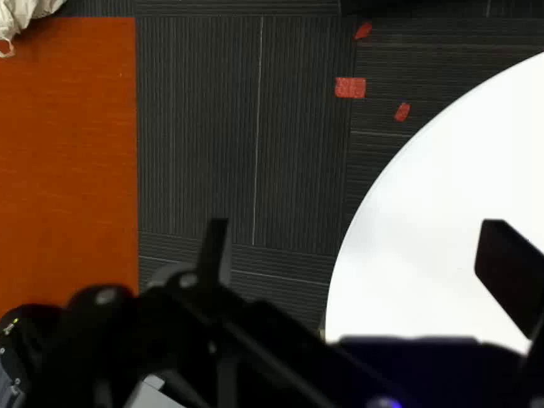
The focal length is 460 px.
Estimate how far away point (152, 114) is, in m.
1.32
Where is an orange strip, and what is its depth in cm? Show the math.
Pixel: (52, 97)
Opposite edges: (47, 19), (59, 303)
Size in the image = sqrt((59 - 47)**2 + (303 - 19)**2) = 284 px
Actual size ~ 91.5 cm
Distance from the camera = focal length * actual size / size in the image = 460 * 91.5 / 284 = 148.2 cm
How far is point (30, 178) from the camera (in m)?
1.49
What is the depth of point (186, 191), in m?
1.34
